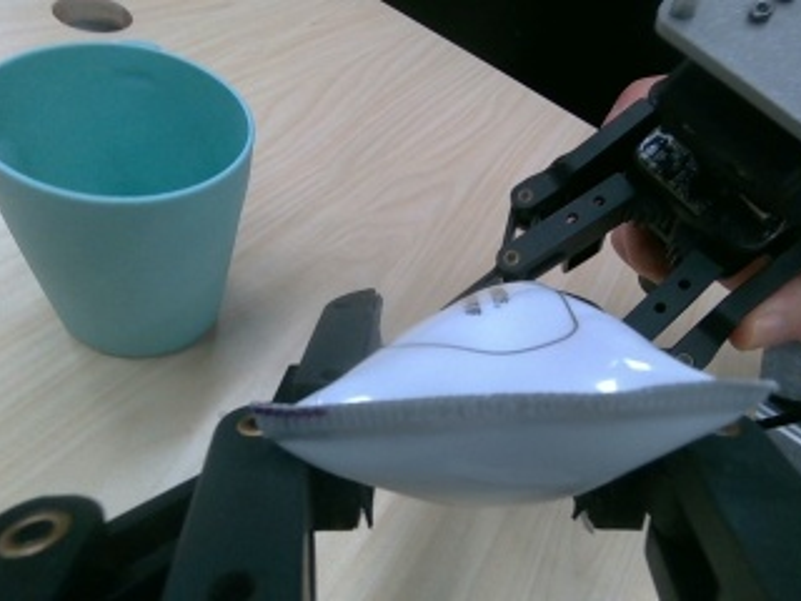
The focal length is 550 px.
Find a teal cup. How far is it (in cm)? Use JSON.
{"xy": [108, 131], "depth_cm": 22.7}
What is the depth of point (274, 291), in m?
0.281
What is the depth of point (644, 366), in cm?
6.7
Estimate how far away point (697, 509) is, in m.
0.062
